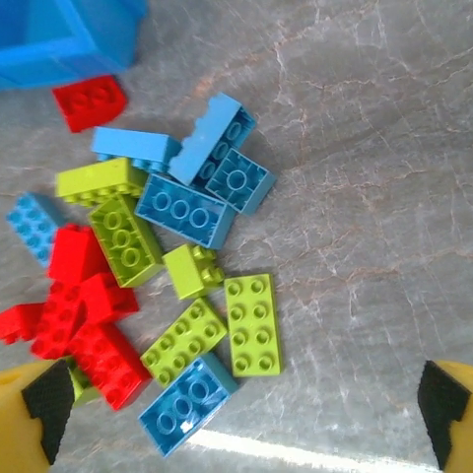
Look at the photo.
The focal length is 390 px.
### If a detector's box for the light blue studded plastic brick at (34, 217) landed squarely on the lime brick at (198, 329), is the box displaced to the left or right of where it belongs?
Right.

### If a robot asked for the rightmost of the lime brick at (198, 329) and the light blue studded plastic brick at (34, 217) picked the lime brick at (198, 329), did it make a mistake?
No.

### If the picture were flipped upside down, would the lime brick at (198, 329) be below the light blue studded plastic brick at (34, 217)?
No.

